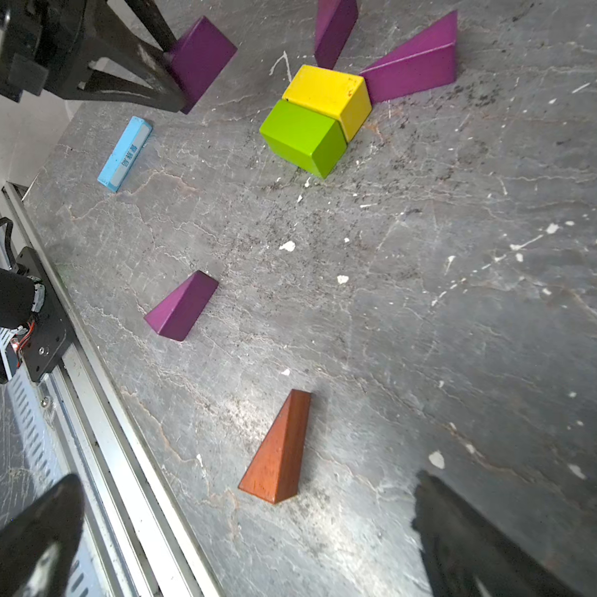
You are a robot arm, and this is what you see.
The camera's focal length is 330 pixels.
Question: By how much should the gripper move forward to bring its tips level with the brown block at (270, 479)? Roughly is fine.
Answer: 6 centimeters

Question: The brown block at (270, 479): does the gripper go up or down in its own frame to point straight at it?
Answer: Down

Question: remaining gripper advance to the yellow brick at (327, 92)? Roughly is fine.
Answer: 22 centimeters

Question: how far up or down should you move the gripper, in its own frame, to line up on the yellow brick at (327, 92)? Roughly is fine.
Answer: Up 11 centimeters

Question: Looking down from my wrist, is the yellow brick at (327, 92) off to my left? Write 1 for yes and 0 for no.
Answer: 0

